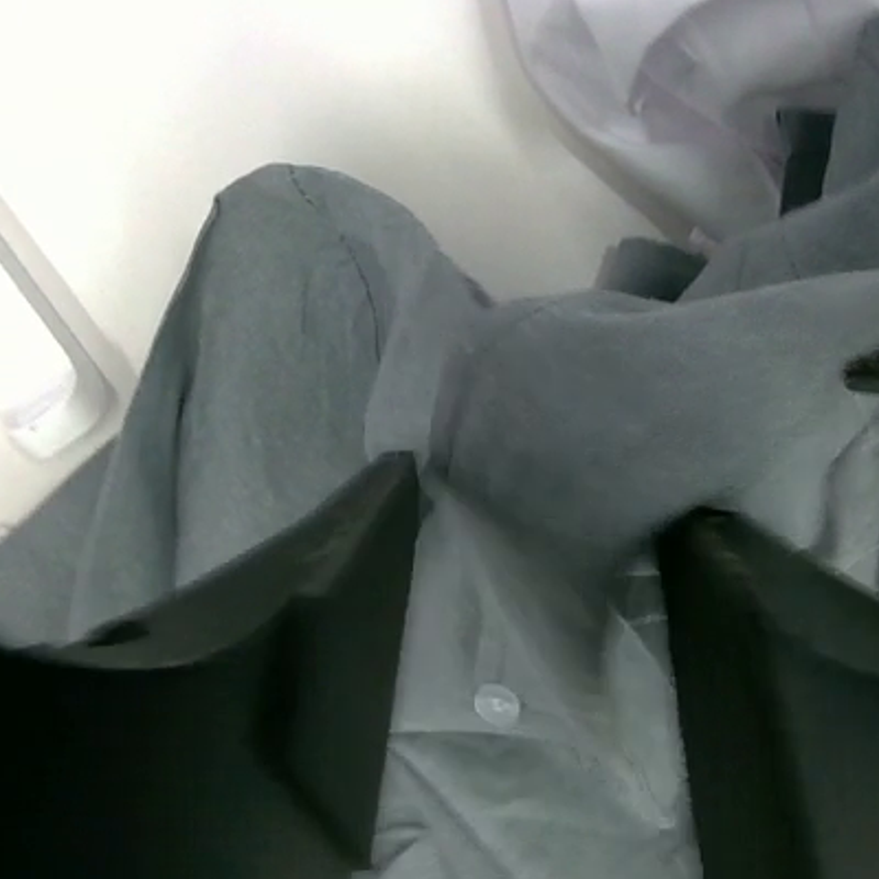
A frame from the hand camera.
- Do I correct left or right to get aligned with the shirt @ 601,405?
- Right
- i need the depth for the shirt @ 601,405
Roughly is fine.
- 129 millimeters
